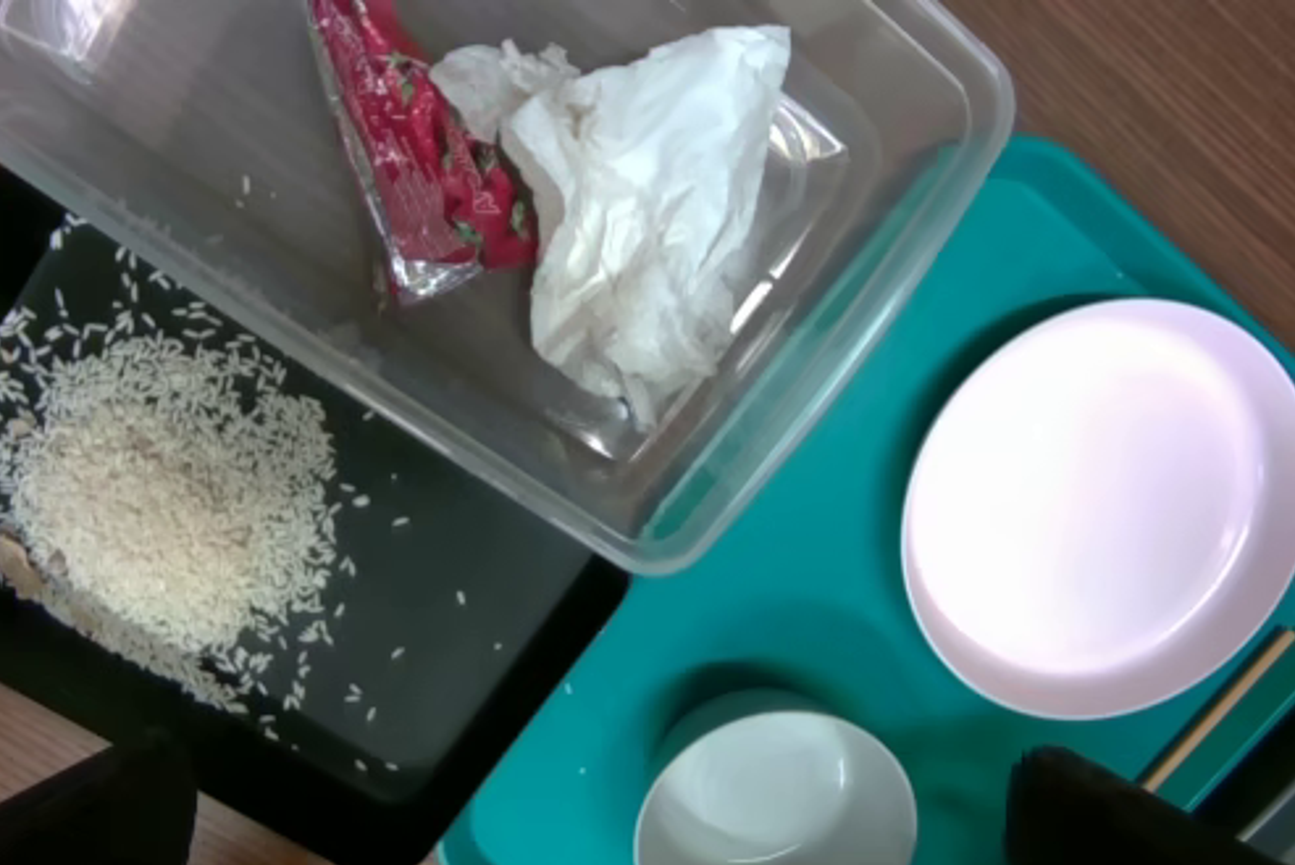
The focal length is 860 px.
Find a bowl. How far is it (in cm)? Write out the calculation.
Position in the image: (778, 805)
Endpoints: (639, 818), (915, 818)
Span in the image = 915 - 639 = 276 px
Actual span: about 11.9 cm
Distance = focal length * actual span / span in the image = 860 * 11.9 / 276 = 37.1 cm
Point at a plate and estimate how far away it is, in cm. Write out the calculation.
Position in the image: (1112, 487)
Endpoints: (950, 667), (1268, 349)
Span in the image = sqrt((1268 - 950)^2 + (667 - 349)^2) = 450 px
Actual span: about 19.0 cm
Distance = focal length * actual span / span in the image = 860 * 19.0 / 450 = 36.3 cm
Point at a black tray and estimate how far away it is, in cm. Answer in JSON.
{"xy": [371, 824], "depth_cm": 38.6}
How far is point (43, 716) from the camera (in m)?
0.377
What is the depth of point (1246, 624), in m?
0.388
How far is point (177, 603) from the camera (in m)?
0.366
